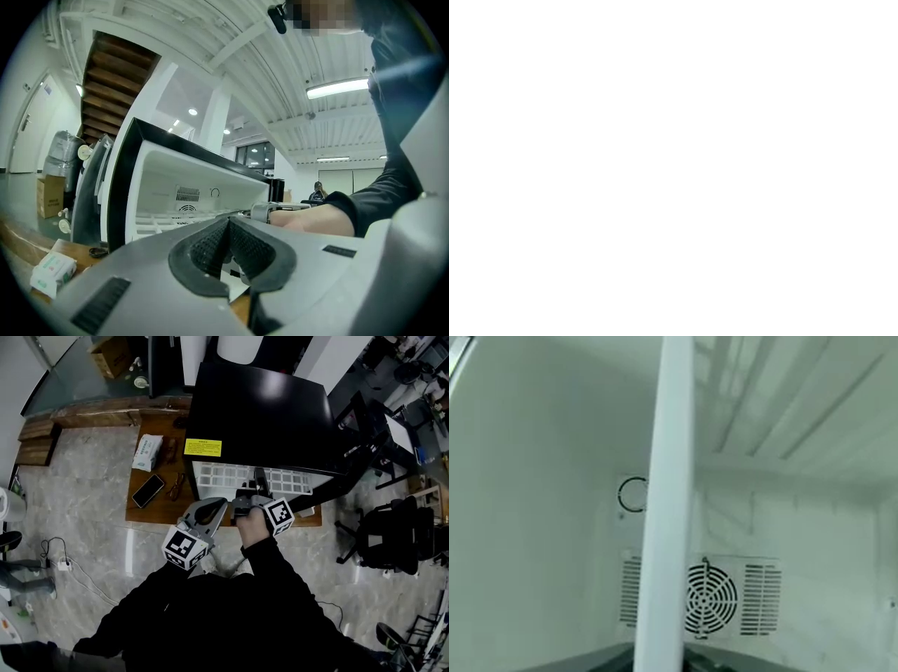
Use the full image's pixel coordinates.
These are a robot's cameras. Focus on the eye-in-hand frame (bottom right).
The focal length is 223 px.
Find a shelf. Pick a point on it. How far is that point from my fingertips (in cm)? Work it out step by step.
Where the fingertips would meet: at (647, 639), depth ≈ 10.7 cm
Shelf: at (669, 487), depth ≈ 7.2 cm
Ahead = object depth - fingertip depth = 7.2 - 10.7 = -3.5 cm
Right of the fingertips ≈ 1.0 cm
Down from the fingertips ≈ -6.8 cm
Straight-line distance = sqrt(ahead^2 + right^2 + down^2) = sqrt((-3.5)^2 + 1.0^2 + (-6.8)^2) = 7.7 cm
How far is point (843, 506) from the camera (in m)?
0.26
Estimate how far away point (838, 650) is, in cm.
24.2
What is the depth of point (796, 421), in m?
0.18
